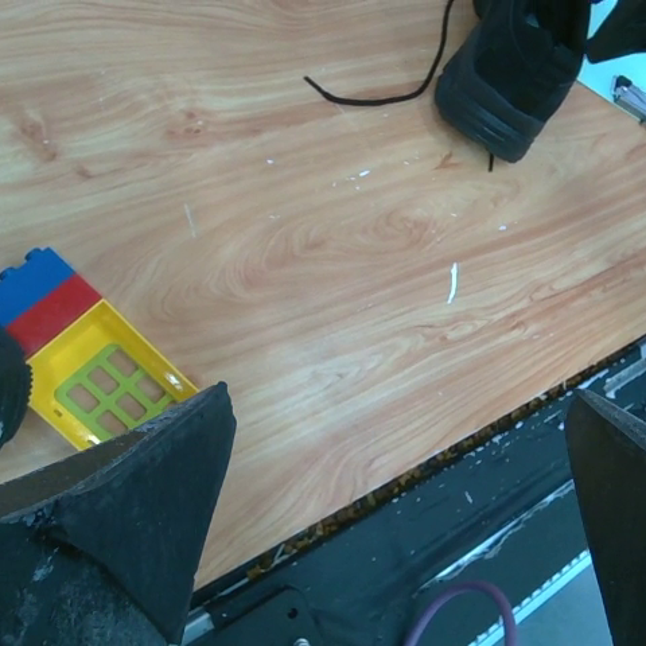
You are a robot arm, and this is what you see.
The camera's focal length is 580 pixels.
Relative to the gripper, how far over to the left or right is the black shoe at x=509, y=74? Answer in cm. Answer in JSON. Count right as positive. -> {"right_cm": 7.7}
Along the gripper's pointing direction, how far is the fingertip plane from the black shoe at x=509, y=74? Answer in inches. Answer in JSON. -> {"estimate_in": 12.9}
